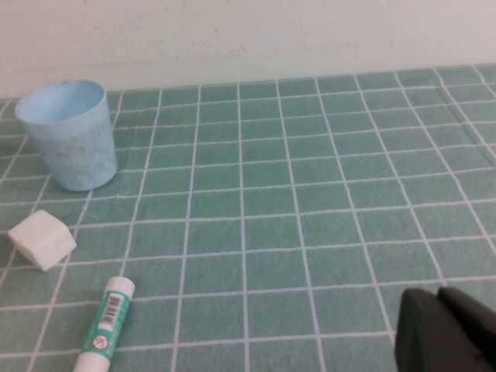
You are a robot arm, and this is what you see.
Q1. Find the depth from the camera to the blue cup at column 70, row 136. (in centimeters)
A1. 40.2 centimeters

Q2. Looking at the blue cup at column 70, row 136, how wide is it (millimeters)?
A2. 68 millimeters

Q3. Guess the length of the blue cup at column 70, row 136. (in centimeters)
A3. 10.3 centimeters

